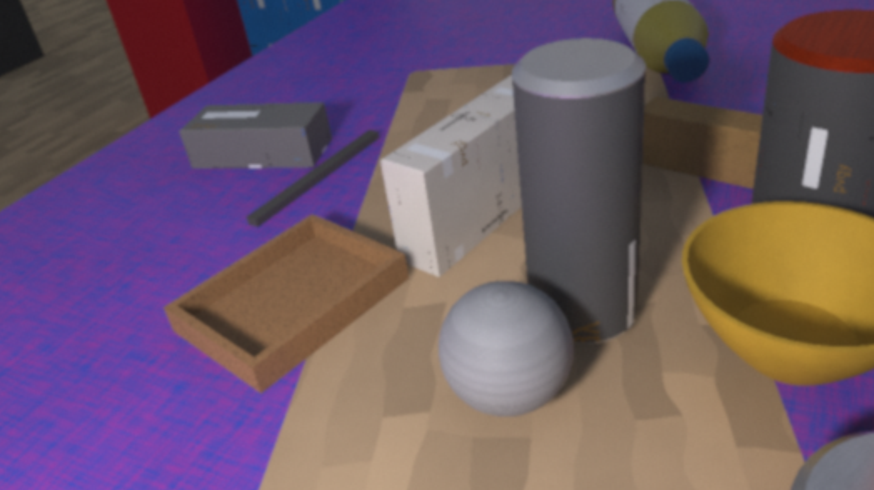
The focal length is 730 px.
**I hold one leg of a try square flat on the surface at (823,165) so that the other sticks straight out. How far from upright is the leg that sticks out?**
90 degrees

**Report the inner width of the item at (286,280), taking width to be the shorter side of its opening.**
0.068 m

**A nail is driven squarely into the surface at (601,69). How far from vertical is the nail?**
1 degree

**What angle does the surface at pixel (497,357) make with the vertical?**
36 degrees

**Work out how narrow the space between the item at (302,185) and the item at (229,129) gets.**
0.009 m

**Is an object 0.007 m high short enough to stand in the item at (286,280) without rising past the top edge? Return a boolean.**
True

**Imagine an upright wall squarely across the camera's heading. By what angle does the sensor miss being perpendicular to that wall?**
55 degrees

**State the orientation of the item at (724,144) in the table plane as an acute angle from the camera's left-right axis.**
38 degrees

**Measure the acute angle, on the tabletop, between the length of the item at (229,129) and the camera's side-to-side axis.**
11 degrees

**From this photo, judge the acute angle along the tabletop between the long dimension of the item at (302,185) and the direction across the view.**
57 degrees

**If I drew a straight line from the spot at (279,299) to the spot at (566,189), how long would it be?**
0.180 m

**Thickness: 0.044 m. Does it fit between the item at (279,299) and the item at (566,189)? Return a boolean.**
True

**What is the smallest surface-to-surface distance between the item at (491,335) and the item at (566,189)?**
0.009 m

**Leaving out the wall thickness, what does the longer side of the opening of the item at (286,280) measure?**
0.093 m

